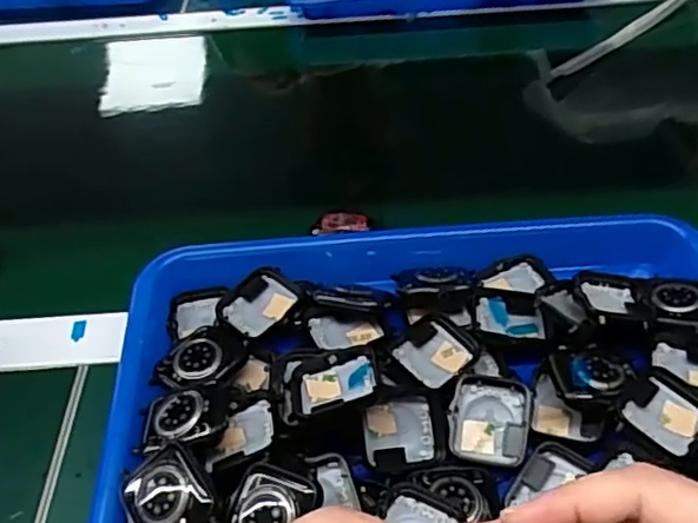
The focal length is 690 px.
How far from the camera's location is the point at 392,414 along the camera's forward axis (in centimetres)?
32.9

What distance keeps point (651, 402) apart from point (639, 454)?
0.099ft

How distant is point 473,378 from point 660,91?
71.0 cm

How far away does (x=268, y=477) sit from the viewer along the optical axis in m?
0.28

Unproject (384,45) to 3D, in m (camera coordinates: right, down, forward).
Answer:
(0.038, -0.229, 0.730)

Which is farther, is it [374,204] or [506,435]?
[374,204]

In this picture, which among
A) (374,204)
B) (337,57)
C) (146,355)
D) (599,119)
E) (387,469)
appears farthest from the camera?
(374,204)

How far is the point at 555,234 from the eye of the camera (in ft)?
1.42

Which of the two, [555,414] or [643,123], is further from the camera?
[643,123]

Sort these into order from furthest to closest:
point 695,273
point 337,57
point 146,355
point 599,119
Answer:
point 599,119 > point 337,57 > point 695,273 > point 146,355

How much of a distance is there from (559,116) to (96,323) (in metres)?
0.66

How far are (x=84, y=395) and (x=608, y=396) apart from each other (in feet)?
0.91

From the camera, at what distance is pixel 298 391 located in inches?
12.82

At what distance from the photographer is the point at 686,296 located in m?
0.36

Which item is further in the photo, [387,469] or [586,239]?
[586,239]

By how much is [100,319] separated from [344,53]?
1.421 feet

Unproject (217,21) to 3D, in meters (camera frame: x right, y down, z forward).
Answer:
(-0.139, -0.254, 0.730)

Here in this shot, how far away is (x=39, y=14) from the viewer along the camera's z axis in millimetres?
798

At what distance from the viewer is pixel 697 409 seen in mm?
319

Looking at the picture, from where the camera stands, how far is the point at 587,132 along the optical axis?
88.0 centimetres

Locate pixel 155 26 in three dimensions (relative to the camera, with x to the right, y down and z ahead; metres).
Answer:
(-0.208, -0.252, 0.740)

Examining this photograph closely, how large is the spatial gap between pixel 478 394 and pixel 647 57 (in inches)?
26.79

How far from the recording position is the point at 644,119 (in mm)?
874
